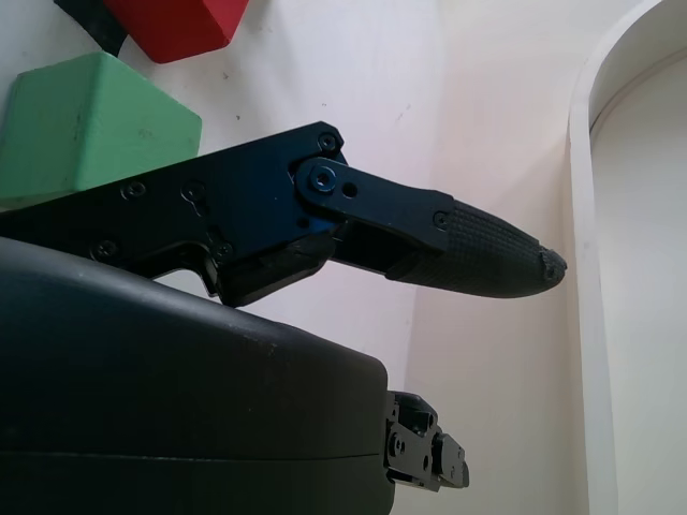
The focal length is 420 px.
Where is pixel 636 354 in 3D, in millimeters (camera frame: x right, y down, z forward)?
(496, 168, 731)

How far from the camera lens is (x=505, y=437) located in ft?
2.320

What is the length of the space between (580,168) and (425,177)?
0.976 ft

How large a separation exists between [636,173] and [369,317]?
723 mm

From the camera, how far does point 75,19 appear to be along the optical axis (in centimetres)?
17.2

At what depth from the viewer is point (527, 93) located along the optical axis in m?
1.021

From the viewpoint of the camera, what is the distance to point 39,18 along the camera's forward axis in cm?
16.0

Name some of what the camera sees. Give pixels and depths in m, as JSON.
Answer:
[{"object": "red block", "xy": [177, 27], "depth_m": 0.187}, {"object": "green block", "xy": [87, 124], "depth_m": 0.130}]

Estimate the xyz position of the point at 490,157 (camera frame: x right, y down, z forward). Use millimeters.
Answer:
(317, -234, 970)

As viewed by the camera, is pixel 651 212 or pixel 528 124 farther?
pixel 528 124

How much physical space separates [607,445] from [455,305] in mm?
326

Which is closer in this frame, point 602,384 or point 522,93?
point 602,384

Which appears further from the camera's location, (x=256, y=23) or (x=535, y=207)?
(x=535, y=207)

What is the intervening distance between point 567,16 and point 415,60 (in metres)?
0.661

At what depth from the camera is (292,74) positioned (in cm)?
33.4

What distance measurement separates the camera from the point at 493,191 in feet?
3.054

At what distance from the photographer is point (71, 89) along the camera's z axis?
0.136 meters

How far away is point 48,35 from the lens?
16.3cm
